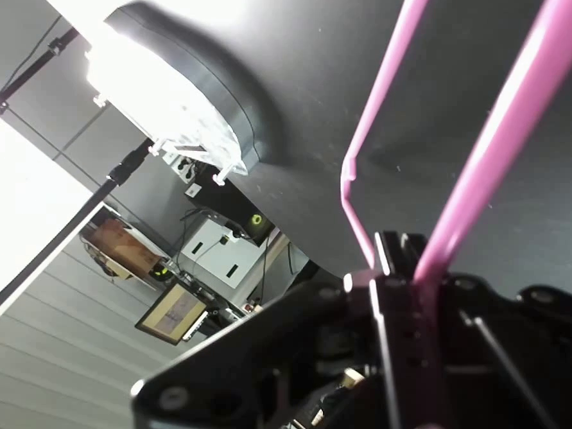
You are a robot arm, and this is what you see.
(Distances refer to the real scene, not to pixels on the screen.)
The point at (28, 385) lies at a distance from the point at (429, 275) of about 3.9 meters.
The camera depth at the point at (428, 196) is 0.3 meters.
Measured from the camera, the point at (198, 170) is 3.1 meters away.
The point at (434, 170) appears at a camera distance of 0.3 meters.
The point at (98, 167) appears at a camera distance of 2.7 meters.
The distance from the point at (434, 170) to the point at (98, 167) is 2.7 meters.
